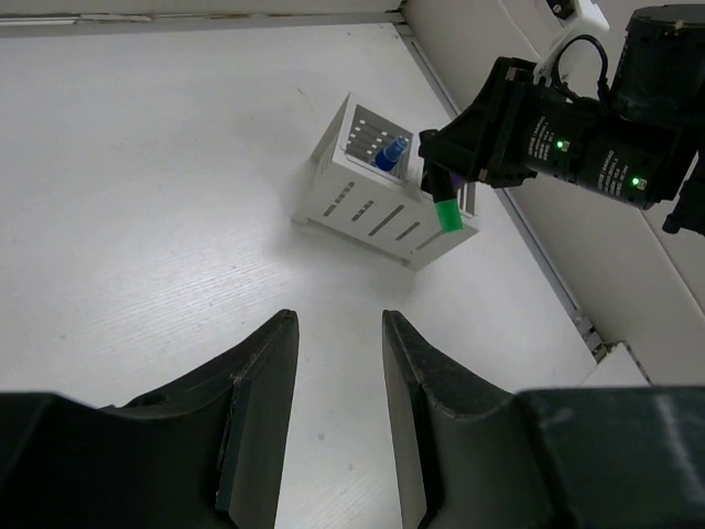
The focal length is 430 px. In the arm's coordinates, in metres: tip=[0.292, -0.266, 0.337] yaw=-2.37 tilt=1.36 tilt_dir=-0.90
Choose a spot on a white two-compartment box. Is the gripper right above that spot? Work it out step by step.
White two-compartment box: pixel (380, 208)
Where the gripper would land: (203, 418)
Error right in the picture: about 0.146 m
Error up in the picture: about 0.222 m
Picture right, in the arm's axes = (cos(yaw), sin(yaw)) = (cos(-2.37), sin(-2.37)) = (-0.717, -0.697)
Picture up, in the arm's axes = (-sin(yaw), cos(yaw)) = (0.697, -0.717)
Move = error right * picture right + error up * picture up = 0.146 * (-0.717, -0.697) + 0.222 * (0.697, -0.717) = (0.050, -0.261) m
Target = tip + move = (0.292, -0.266) + (0.050, -0.261) = (0.342, -0.527) m
Distance to move = sqrt(0.050^2 + (-0.261)^2) = 0.266 m
Lined up (within 0.02 m)? 0.266 >= 0.02, so no
